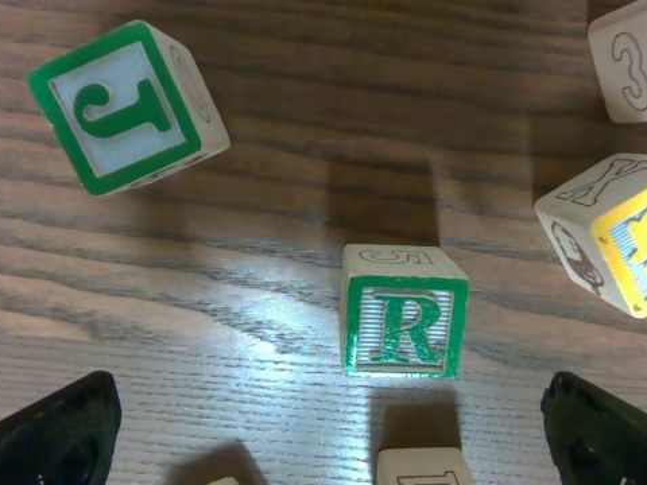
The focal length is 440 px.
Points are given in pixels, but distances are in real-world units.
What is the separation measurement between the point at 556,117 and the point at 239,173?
9.4cm

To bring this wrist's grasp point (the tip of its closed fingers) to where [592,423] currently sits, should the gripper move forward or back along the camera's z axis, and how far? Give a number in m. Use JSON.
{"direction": "back", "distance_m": 0.020}

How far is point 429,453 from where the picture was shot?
0.485 feet

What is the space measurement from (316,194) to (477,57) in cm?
6.0

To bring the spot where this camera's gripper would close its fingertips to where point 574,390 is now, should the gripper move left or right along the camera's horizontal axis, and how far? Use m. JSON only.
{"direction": "right", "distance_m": 0.049}

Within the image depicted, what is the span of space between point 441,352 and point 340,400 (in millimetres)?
52

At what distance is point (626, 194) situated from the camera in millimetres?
104

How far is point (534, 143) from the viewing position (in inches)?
5.01

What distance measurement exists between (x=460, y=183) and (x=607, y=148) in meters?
0.04

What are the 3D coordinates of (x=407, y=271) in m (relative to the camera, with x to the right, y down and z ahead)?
(0.021, 0.007, 0.108)

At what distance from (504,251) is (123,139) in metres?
0.11

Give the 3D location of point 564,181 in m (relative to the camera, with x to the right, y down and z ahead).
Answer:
(0.072, -0.018, 0.130)

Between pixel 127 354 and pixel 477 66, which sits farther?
pixel 127 354

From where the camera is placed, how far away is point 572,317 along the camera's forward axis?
140 mm

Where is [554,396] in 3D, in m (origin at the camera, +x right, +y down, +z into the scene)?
(0.048, 0.032, 0.089)

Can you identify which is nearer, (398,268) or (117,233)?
(398,268)

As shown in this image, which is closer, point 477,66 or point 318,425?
point 477,66

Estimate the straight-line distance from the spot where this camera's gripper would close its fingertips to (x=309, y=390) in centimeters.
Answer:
5.4

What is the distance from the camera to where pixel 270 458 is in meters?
0.15

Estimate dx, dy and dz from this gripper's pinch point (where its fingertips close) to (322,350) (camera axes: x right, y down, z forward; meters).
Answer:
(0.000, 0.002, 0.048)

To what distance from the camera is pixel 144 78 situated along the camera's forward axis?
0.10 m

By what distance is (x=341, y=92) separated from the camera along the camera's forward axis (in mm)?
124

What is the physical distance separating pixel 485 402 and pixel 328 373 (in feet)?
0.18

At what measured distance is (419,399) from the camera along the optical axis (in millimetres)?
148

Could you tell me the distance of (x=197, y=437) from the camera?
151 mm
